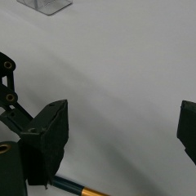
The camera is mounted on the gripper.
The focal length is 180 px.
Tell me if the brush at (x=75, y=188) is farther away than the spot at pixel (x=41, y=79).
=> Nope
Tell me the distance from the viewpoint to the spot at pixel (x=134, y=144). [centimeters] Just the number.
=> 16.2
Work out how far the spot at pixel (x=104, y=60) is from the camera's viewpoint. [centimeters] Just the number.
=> 23.4
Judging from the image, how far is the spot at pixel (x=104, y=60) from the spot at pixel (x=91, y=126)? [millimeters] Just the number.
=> 96
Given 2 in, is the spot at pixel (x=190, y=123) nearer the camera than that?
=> Nope
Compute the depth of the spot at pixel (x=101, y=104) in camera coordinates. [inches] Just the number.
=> 7.6
